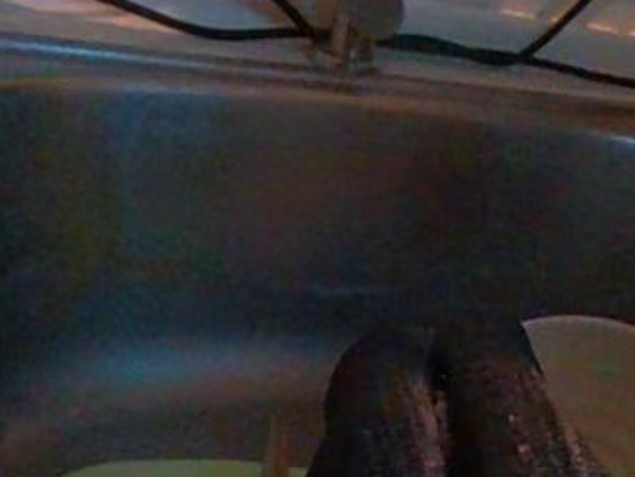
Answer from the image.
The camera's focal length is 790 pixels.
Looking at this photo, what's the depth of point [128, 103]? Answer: 34.4 centimeters
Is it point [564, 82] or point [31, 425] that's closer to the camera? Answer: point [31, 425]
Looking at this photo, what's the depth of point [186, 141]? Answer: 36.1 centimeters
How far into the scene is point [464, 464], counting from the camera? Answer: 6.7 centimeters
